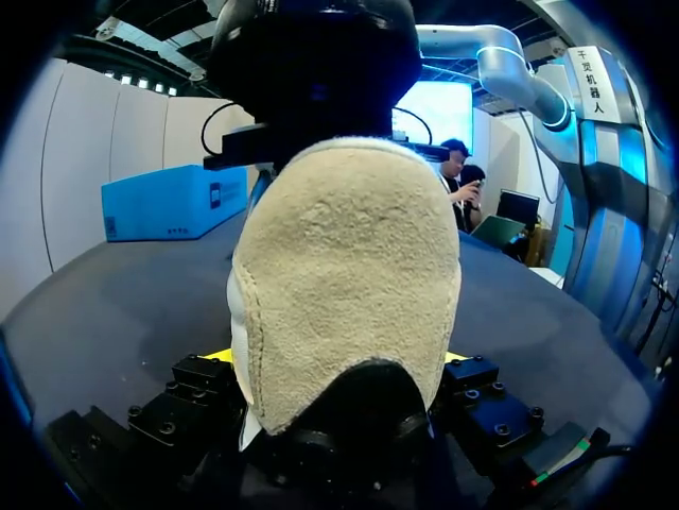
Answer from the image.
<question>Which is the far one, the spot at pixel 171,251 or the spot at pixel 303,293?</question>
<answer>The spot at pixel 171,251.</answer>
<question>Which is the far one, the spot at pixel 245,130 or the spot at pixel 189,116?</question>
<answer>The spot at pixel 189,116.</answer>
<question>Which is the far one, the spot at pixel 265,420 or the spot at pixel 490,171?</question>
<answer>The spot at pixel 490,171.</answer>
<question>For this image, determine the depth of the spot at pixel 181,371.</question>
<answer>Roughly 5.9cm.</answer>
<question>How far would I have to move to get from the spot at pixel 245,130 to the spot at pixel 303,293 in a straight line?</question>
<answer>Roughly 8.1cm.</answer>
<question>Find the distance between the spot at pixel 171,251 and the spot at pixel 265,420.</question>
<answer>Roughly 36.4cm.</answer>
